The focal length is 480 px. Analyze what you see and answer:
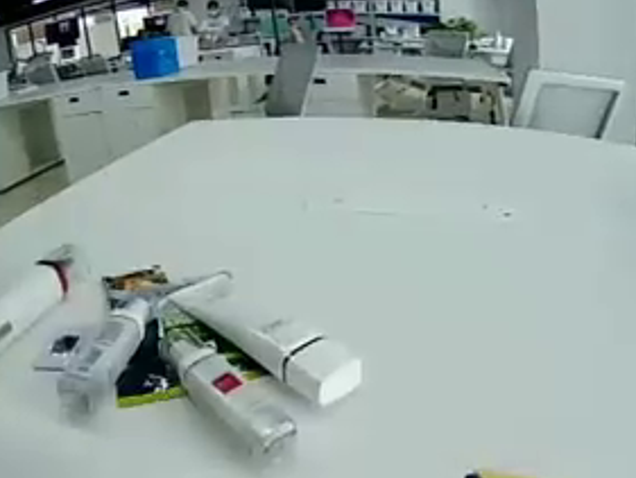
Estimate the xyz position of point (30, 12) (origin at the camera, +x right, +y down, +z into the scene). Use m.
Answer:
(-3.317, -2.940, 4.631)

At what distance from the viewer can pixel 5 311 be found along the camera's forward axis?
34.2 cm

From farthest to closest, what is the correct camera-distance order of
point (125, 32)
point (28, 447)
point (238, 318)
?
point (125, 32) > point (238, 318) > point (28, 447)

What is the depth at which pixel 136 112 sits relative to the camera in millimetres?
2634

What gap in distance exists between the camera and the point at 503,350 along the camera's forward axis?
1.148ft

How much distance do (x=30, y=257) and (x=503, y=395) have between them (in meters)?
0.536

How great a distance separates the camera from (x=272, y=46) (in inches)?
210.80

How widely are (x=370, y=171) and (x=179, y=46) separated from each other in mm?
2587

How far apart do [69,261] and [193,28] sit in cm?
558.2

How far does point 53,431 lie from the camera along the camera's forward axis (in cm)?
26.4

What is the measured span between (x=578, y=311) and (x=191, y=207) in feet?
1.632

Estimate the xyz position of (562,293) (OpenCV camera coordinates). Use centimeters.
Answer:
(24.2, 4.6, 41.9)

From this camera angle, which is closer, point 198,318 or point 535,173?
point 198,318

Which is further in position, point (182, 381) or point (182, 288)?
point (182, 288)

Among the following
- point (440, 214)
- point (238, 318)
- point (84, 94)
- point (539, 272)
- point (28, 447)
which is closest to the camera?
point (28, 447)

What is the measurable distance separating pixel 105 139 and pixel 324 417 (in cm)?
290.9

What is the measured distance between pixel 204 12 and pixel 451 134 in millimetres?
5432

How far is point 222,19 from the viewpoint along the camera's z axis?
5372 mm

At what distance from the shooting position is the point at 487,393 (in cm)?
30.7

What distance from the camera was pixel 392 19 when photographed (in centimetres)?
602.2

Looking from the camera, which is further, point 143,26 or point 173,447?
point 143,26

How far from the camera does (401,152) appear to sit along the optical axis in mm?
848

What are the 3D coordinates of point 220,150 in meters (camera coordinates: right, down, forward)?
(-0.187, -0.176, 0.917)
